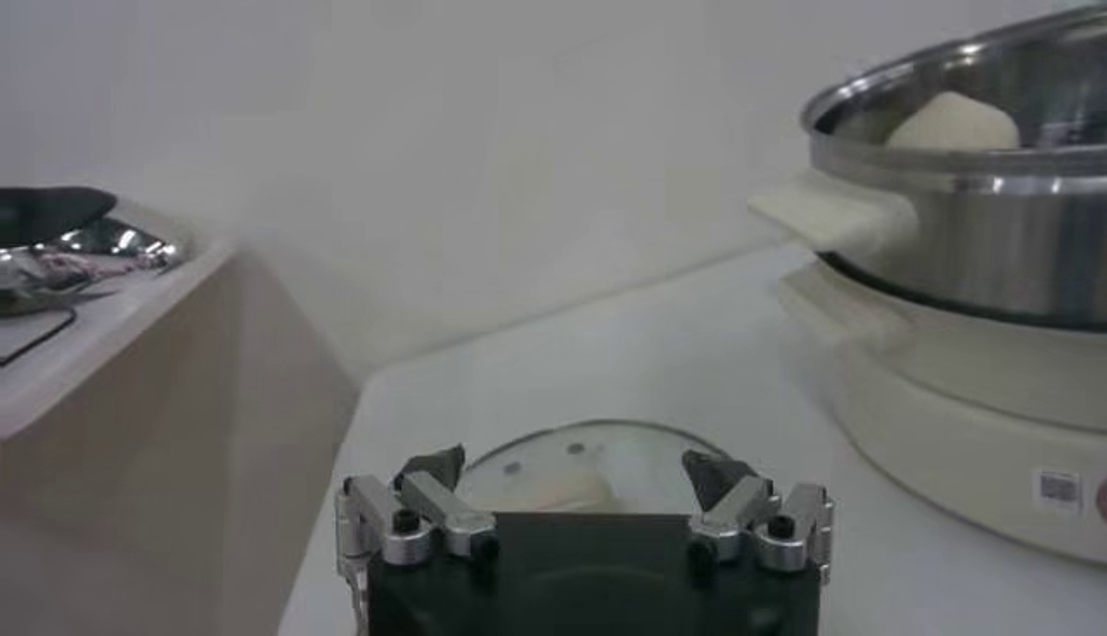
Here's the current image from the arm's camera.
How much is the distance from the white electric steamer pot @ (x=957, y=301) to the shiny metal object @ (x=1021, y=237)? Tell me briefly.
Close to 4.1cm.
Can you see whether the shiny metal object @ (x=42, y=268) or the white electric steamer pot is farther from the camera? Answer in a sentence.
I'd go with the shiny metal object.
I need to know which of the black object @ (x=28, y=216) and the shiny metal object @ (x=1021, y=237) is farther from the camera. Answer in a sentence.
The black object is deeper.
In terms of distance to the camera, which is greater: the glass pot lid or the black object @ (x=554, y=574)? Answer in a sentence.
It would be the glass pot lid.
